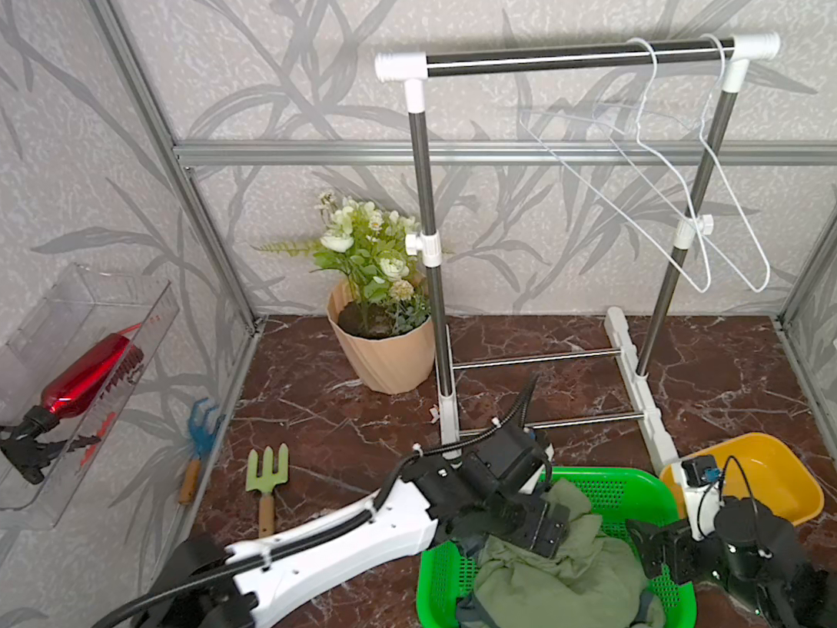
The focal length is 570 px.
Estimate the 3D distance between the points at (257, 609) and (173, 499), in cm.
68.6
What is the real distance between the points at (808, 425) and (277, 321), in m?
1.094
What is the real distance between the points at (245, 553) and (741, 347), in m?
1.044
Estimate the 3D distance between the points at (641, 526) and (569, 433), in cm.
38.2
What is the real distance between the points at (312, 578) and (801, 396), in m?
0.995
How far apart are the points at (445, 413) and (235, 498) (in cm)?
38.3
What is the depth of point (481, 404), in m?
1.091
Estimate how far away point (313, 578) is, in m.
0.464
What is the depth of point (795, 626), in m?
0.529
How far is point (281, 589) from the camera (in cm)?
44.0
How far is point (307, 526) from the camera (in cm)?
48.7
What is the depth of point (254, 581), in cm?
43.6
